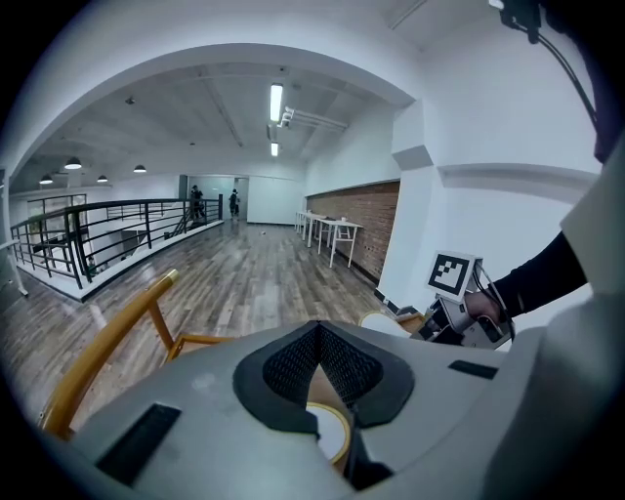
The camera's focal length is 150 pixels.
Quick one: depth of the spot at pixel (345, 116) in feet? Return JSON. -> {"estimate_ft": 8.1}
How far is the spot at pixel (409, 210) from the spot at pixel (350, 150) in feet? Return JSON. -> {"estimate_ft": 6.4}
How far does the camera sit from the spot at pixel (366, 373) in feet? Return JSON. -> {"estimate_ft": 0.2}
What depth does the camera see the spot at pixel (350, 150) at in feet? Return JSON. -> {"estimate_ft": 8.2}
